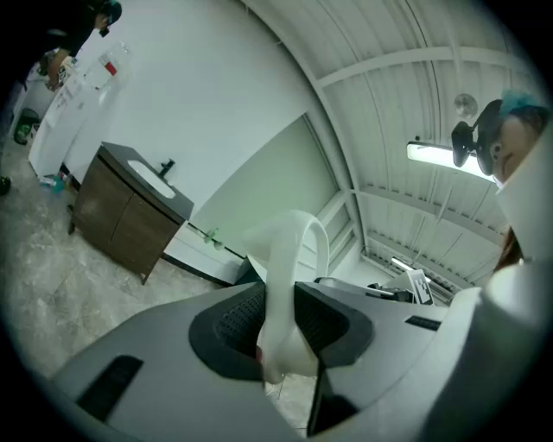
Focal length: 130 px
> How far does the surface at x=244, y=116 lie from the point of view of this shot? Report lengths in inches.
Maybe 42.5 in.
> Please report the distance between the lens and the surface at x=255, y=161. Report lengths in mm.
I'd say 1484 mm.
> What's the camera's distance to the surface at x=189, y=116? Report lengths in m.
0.841 m, roughly.
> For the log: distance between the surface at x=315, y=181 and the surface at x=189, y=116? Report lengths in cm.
195.5 cm or so.
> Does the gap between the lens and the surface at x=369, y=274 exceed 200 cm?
Yep.
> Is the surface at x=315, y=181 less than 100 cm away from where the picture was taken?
Nope.
